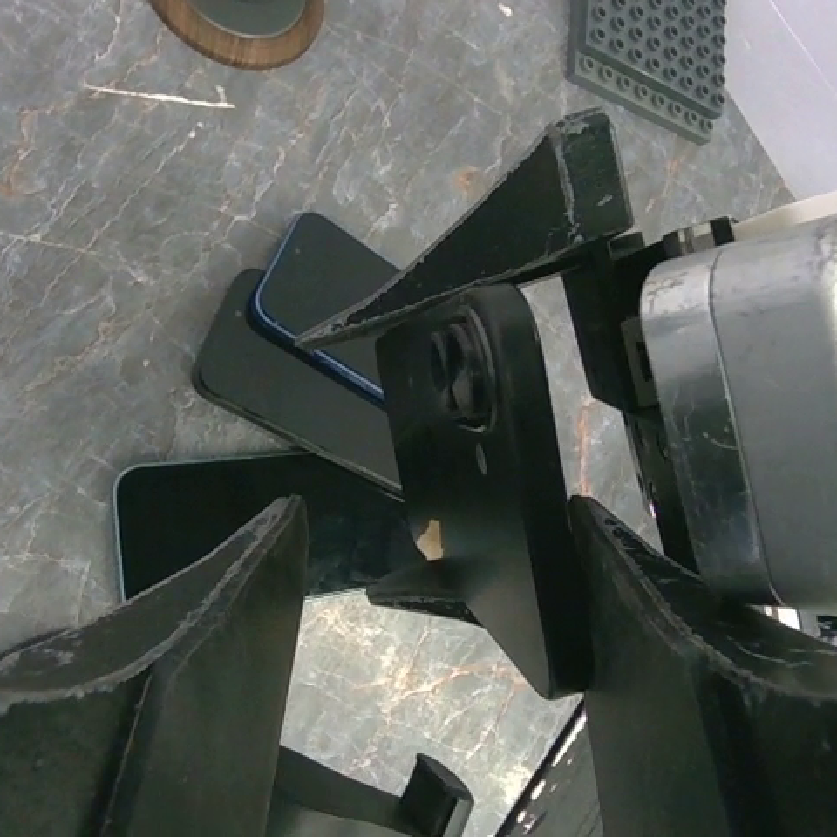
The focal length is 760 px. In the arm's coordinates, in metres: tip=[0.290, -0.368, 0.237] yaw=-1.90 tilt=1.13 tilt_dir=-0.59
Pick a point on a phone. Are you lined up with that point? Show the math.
Phone: at (183, 501)
Where the gripper would land, going straight down: (439, 514)
Offset right in the picture ≈ -0.013 m
Offset up in the picture ≈ 0.016 m
Picture right, in the arm's axes = (cos(yaw), sin(yaw)) = (cos(-1.90), sin(-1.90)) = (-0.323, -0.946)
Picture up, in the arm's axes = (-sin(yaw), cos(yaw)) = (0.946, -0.323)
Move = offset right × picture right + offset up × picture up = -0.013 × (-0.323, -0.946) + 0.016 × (0.946, -0.323) = (0.019, 0.007) m
Target = tip + move = (0.290, -0.368) + (0.019, 0.007) = (0.309, -0.361) m
Length of the move = √(0.019² + 0.007²) = 0.02025 m
Lined up (within 0.02 m)? 0.02025 ≥ 0.02, so no
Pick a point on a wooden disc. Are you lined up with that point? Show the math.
Wooden disc: at (255, 53)
Where the gripper would land, going straight down: (439, 514)
Offset right in the picture ≈ 0.008 m (measured in the arm's xy plane; from this camera angle, the point appears left of the landing spot)
Offset up in the picture ≈ 0.240 m
Picture right, in the arm's axes = (cos(yaw), sin(yaw)) = (cos(-1.90), sin(-1.90)) = (-0.323, -0.946)
Picture up, in the arm's axes = (-sin(yaw), cos(yaw)) = (0.946, -0.323)
Move = offset right × picture right + offset up × picture up = 0.008 × (-0.323, -0.946) + 0.240 × (0.946, -0.323) = (0.224, -0.085) m
Target = tip + move = (0.290, -0.368) + (0.224, -0.085) = (0.514, -0.453) m
Length of the move = √(0.224² + (-0.085)²) = 0.240 m
Lined up (within 0.02 m)? 0.240 ≥ 0.02, so no
